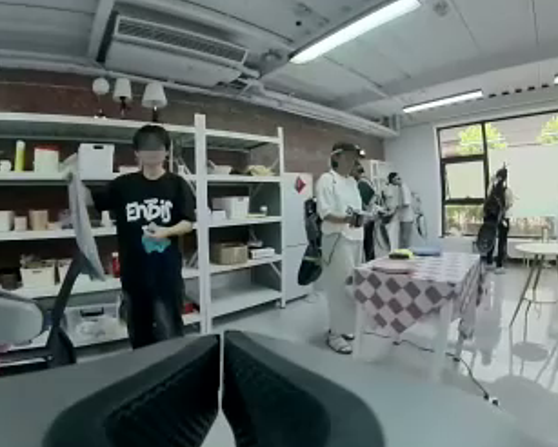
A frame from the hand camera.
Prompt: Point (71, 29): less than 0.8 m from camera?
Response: No

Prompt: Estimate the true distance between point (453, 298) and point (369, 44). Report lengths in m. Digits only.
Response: 2.82

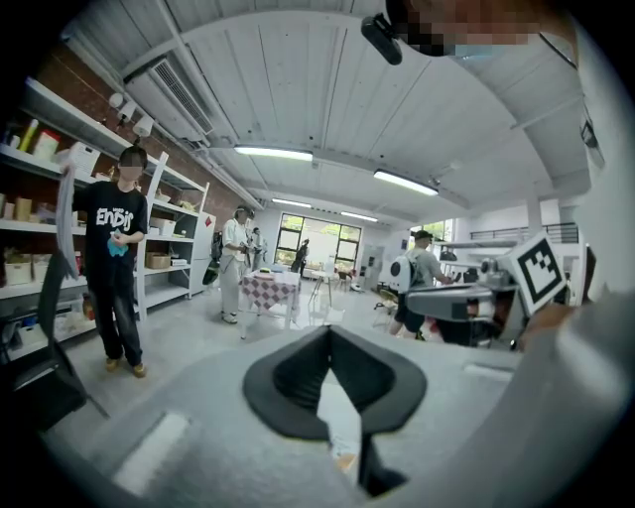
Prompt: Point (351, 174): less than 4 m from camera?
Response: Yes

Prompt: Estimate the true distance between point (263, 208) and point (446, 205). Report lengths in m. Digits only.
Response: 5.61

